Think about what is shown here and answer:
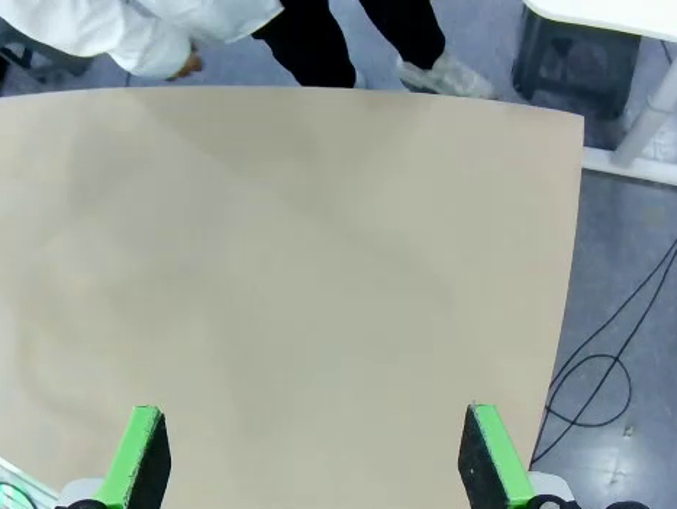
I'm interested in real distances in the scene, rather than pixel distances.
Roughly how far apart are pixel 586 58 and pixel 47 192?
124.1cm

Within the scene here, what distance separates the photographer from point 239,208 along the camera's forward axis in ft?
1.99

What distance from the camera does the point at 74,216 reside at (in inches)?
26.85

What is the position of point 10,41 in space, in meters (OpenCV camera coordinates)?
(-1.232, -0.845, 1.617)

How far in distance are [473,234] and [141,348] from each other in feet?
1.38

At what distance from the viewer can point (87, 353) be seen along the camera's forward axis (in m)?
0.65

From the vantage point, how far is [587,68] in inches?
47.89

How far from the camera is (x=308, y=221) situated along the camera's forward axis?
0.58 m

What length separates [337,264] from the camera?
1.851ft

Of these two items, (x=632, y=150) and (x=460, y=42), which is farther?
(x=460, y=42)

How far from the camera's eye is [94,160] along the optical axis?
685 mm

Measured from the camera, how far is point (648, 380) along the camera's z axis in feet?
4.03

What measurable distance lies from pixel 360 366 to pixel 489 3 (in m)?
1.37

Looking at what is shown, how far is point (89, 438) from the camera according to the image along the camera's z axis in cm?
63.1

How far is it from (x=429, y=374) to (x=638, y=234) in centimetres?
107.6

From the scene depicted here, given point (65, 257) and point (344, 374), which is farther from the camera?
point (65, 257)

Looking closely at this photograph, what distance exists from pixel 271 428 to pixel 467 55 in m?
1.29

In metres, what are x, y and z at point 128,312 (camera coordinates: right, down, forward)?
(-0.270, 0.073, 0.634)

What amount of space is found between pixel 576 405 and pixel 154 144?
3.990 ft

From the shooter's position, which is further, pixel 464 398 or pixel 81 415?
pixel 81 415

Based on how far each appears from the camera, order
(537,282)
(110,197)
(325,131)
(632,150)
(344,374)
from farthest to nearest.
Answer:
(632,150) > (110,197) > (325,131) > (344,374) > (537,282)

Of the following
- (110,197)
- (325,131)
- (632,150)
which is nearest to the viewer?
(325,131)

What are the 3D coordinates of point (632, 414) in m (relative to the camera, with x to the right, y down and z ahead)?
(0.811, 0.417, 1.228)
